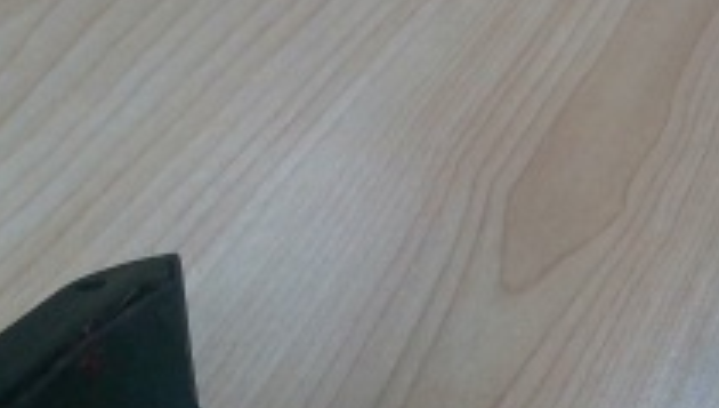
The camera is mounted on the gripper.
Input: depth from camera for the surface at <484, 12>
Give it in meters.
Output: Its depth is about 0.191 meters.
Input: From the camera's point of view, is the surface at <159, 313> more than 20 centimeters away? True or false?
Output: False
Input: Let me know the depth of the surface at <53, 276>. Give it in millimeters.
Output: 144 millimeters from the camera.
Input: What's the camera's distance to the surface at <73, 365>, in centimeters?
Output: It's 7.0 centimeters away.
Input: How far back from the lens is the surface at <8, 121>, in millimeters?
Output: I'd say 168 millimeters.
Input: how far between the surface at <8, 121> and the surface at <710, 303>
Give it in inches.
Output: Best guess: 5.8 inches.
